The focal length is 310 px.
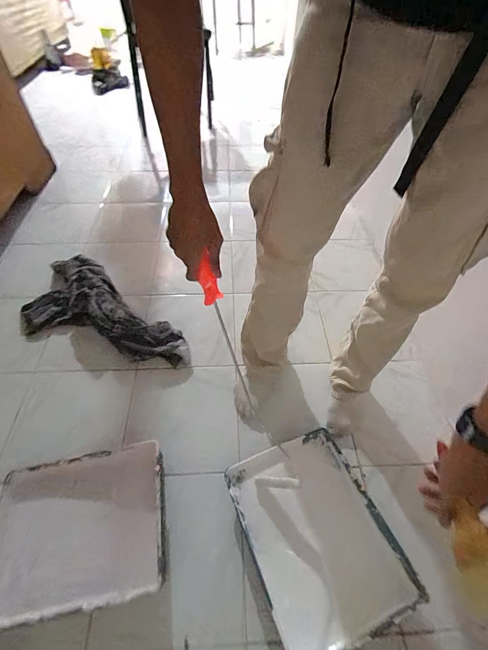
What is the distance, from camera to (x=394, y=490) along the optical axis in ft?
2.596

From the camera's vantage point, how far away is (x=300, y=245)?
56.8 cm

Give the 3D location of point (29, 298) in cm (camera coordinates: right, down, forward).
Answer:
(-91.8, -11.5, 134.1)

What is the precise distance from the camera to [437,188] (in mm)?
453

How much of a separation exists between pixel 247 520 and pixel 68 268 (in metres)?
0.964

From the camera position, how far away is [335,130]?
462mm

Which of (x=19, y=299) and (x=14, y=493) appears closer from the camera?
(x=14, y=493)

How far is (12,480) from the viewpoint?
0.718 meters

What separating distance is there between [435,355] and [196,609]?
2.562ft

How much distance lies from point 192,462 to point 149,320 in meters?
0.469

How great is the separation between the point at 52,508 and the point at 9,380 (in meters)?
0.544

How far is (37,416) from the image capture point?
0.865 metres

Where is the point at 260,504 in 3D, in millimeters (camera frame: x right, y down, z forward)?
(36, 392, 683)

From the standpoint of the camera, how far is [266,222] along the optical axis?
0.595 metres

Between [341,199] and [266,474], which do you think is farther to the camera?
[266,474]

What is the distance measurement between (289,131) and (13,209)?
4.571 ft

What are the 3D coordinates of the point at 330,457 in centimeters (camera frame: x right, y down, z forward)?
(21.0, 32.2, 76.2)

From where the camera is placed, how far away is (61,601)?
584 mm

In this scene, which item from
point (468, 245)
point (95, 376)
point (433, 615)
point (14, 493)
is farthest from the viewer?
point (95, 376)

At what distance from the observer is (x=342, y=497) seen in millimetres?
708

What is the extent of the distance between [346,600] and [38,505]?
66.6 cm

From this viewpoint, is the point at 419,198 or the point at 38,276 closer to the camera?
the point at 419,198

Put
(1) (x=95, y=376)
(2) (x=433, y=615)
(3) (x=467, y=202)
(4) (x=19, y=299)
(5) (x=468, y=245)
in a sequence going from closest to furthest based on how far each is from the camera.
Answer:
(3) (x=467, y=202) < (5) (x=468, y=245) < (2) (x=433, y=615) < (1) (x=95, y=376) < (4) (x=19, y=299)
